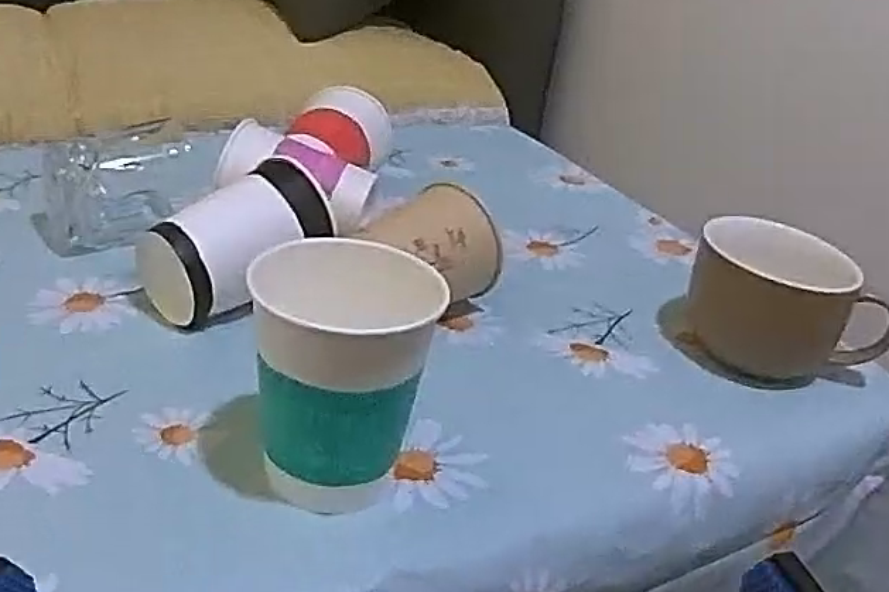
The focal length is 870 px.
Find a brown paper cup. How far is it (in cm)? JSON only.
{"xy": [447, 228], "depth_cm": 46.7}
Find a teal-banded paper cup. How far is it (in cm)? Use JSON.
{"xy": [345, 311], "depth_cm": 32.1}
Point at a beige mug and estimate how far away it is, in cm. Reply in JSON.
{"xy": [769, 291], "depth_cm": 43.9}
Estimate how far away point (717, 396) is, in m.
0.458
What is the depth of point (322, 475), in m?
0.335
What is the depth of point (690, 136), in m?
1.028
